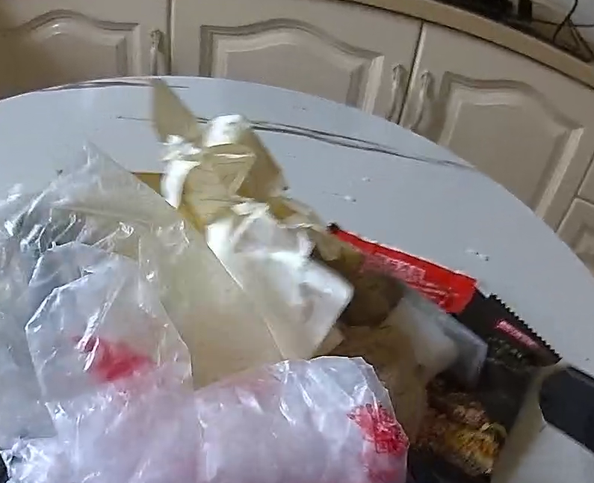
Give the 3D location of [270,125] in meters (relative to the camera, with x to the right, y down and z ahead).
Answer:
(-0.019, -0.092, 0.361)

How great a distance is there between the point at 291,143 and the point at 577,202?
29.23 inches

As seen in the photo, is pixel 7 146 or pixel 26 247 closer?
pixel 26 247

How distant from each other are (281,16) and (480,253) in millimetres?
532

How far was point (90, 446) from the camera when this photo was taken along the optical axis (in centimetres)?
7.8

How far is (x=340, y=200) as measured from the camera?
295 millimetres

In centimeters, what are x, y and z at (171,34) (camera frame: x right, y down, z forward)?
(-18.4, -34.2, 67.9)

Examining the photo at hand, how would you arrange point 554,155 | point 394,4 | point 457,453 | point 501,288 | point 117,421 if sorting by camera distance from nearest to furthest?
point 117,421 → point 457,453 → point 501,288 → point 394,4 → point 554,155

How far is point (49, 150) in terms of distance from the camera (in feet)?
0.957

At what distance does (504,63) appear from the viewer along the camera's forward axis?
2.197 feet

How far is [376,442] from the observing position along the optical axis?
88 millimetres

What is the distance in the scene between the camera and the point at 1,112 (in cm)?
33.3

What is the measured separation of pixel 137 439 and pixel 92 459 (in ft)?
0.033

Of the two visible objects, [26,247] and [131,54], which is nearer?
[26,247]

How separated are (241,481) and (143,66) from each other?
0.762 m

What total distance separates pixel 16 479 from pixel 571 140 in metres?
0.906

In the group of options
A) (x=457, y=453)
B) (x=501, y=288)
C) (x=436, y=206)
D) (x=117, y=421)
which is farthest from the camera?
(x=436, y=206)

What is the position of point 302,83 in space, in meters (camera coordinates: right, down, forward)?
(0.017, -0.259, 0.732)

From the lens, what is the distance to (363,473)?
0.085 m

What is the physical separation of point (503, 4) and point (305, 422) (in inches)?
36.79

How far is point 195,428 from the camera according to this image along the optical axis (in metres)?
0.085

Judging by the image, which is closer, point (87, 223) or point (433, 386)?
point (87, 223)

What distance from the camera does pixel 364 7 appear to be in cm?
64.2
